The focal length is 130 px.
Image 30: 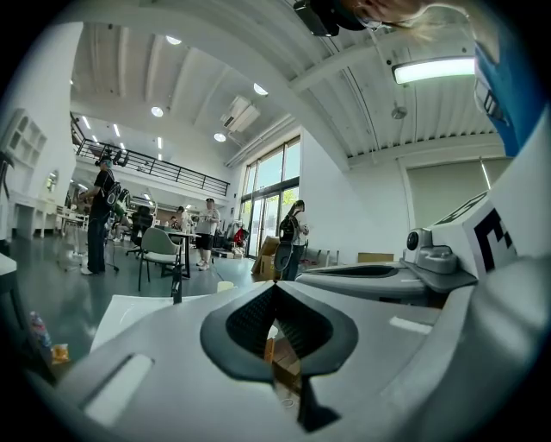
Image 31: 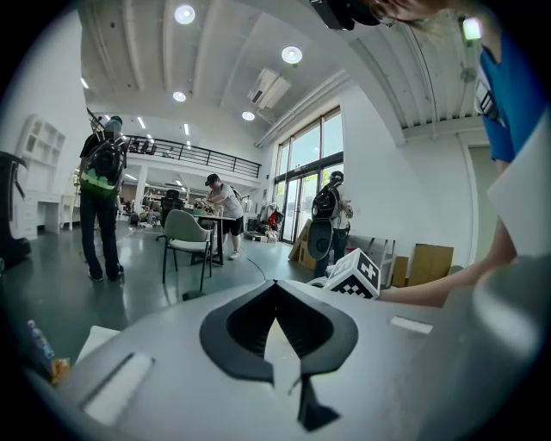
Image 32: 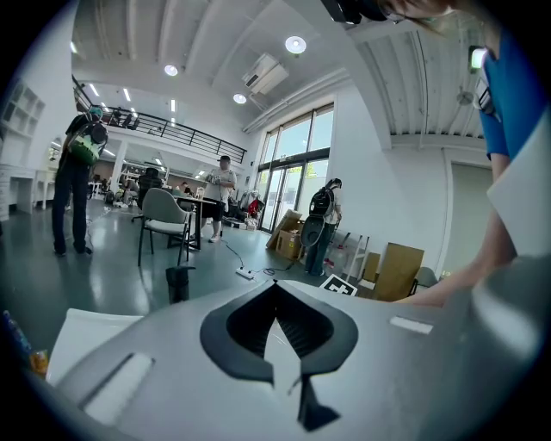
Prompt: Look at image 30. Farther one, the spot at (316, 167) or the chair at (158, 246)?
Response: spot at (316, 167)

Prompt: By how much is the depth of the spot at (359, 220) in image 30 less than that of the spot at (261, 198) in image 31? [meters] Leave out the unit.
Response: 3.90

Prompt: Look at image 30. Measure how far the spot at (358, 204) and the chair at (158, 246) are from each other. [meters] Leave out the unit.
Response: 3.19

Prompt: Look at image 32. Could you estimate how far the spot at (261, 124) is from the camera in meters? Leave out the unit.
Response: 5.22

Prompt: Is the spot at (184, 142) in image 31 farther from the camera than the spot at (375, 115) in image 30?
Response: yes

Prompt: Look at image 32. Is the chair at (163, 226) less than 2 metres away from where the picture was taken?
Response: yes

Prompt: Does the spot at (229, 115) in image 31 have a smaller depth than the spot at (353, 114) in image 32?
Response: no

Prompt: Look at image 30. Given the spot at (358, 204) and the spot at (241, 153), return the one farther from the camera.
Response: spot at (241, 153)

